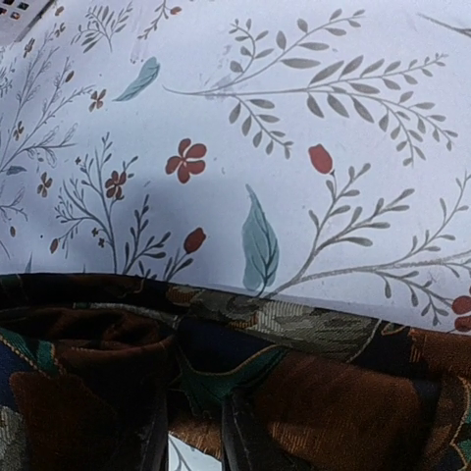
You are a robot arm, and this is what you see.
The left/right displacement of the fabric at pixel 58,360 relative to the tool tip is 3 cm to the left.
